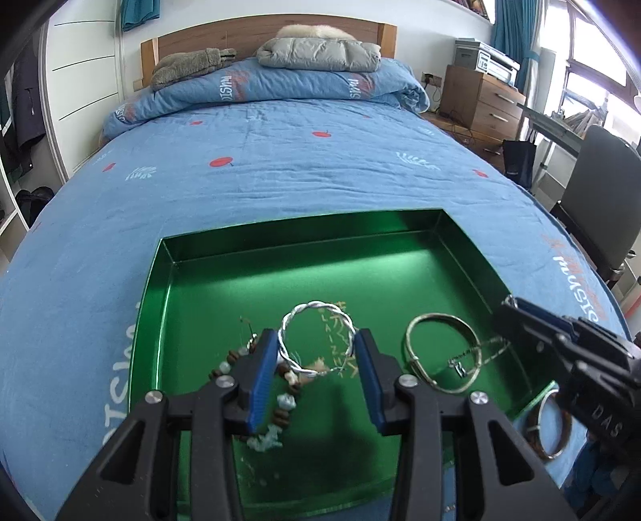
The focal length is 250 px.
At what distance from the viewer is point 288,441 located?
123mm

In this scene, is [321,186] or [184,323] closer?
[184,323]

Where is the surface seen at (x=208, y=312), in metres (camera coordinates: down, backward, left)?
(0.035, -0.183, 0.088)

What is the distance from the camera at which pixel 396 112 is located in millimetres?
846

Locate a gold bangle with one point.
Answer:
(442, 352)

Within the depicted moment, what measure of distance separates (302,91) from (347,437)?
1096mm

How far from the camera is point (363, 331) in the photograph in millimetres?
113

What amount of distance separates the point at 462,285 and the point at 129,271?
34.5 cm

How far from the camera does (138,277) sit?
0.664 feet

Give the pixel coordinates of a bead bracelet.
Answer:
(280, 405)

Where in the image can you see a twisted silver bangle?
(312, 308)

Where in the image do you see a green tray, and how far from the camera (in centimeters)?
(460, 257), 23.0 centimeters

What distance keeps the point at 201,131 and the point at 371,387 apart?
70.4 centimetres

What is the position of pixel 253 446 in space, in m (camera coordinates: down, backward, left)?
(0.105, -0.115, 0.038)

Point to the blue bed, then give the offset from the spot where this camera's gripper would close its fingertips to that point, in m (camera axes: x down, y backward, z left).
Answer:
[280, 168], offset (-0.197, -0.235, 0.058)

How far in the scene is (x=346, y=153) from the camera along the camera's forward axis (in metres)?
0.427

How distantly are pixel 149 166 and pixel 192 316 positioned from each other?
0.413 m

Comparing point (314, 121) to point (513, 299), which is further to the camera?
point (314, 121)

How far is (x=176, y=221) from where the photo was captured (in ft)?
0.863

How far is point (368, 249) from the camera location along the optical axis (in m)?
0.239

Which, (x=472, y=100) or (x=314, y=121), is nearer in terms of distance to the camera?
(x=314, y=121)

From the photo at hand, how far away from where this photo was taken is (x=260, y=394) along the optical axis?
0.255 ft
